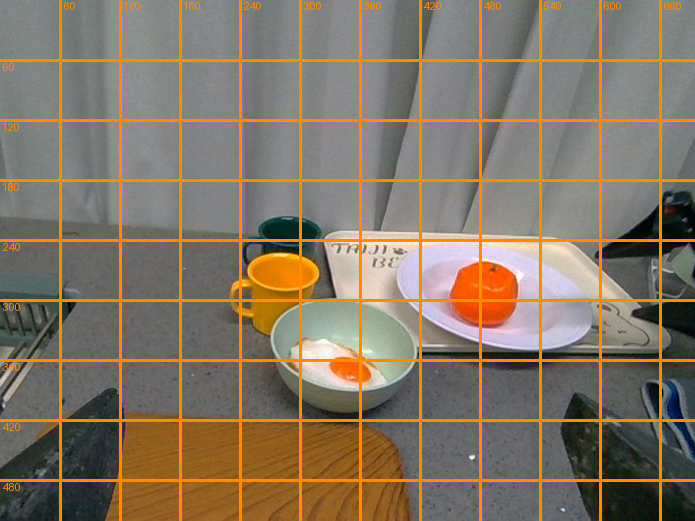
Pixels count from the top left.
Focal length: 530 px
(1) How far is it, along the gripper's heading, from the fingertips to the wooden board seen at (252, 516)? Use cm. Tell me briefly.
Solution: The wooden board seen at (252, 516) is 17.1 cm ahead.
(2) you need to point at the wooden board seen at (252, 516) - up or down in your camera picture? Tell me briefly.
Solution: Down, in the image.
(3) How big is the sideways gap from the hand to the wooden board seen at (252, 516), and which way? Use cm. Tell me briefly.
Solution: I'd say 3.7 cm to the left.
